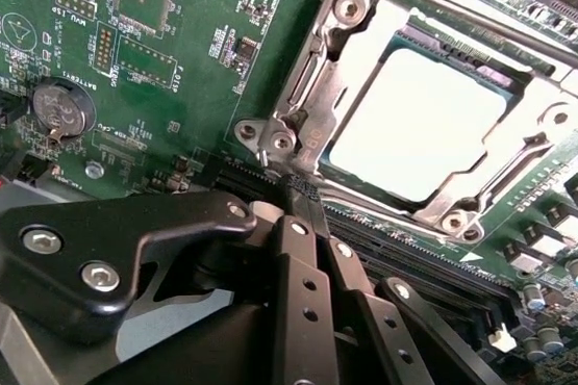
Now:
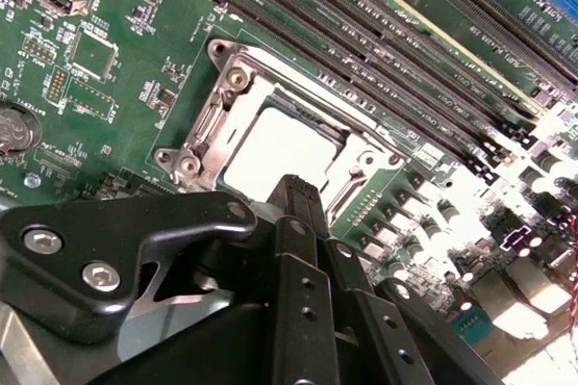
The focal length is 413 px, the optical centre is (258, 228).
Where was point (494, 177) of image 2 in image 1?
out of view
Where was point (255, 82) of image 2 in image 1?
[378, 11]
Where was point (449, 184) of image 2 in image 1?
out of view
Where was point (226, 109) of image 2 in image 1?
[332, 58]
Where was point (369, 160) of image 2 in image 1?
[559, 118]
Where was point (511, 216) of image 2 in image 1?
out of view
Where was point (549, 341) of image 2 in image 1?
out of view
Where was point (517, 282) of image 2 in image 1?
out of view
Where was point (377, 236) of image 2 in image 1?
[556, 226]
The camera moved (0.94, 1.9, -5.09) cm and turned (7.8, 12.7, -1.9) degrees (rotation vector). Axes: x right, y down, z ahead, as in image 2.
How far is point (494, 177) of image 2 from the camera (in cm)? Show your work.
Same point in image 1: out of view, so can't triangulate
Depth ≈ 18.0 cm
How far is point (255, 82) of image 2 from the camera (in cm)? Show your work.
Same point in image 1: (378, 11)
Lens distortion: small
Without the rotation = (378, 11) rotated by (-7.8, -12.7, 1.9) degrees = (285, 87)
Shift in x = 285 - 255 = 30 px
Pixels from centre = 285 - 258 = 27 px
Depth = (focal length · move right - pixels from centre · move ahead) / shift = (413 · 0.94 - 27 · (-5.09)) / 30 = (388.22 - (-137.43)) / 30 = 525.65 / 30 = 17.5 cm
